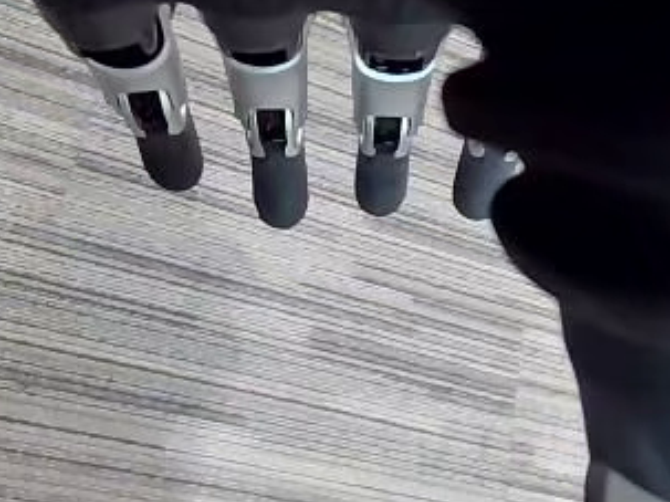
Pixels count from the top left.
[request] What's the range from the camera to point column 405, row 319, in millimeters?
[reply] ~628 mm
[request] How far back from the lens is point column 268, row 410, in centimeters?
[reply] ~57.0 cm
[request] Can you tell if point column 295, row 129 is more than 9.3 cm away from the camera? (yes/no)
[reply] yes
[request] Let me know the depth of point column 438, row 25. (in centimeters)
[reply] ~11.1 cm
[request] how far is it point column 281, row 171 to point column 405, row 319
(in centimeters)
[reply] ~46.1 cm
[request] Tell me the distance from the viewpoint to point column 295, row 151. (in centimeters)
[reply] ~17.7 cm
